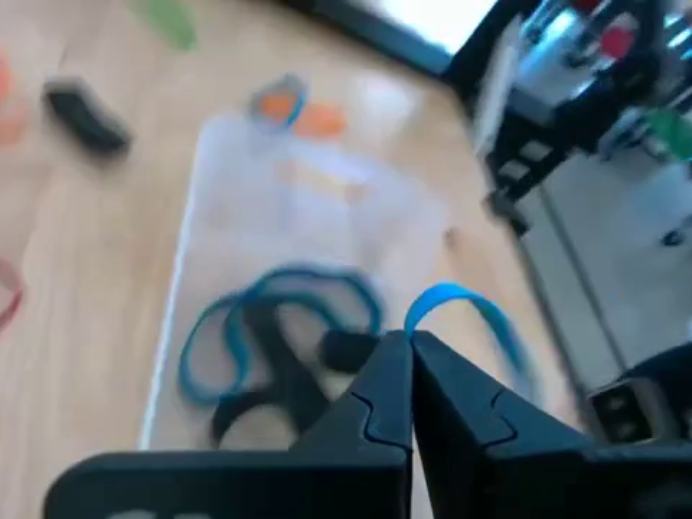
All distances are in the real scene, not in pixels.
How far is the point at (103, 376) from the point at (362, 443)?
Around 18.9cm, point to point.
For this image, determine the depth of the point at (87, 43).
Its depth is about 32.0cm.
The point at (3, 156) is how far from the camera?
About 24.6cm.
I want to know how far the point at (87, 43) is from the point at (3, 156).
Just about 11.8cm.
